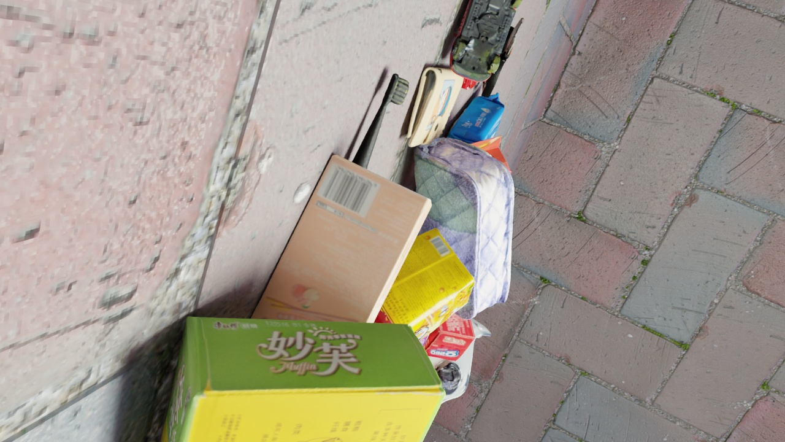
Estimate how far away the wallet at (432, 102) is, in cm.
61.6
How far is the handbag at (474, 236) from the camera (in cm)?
66.8
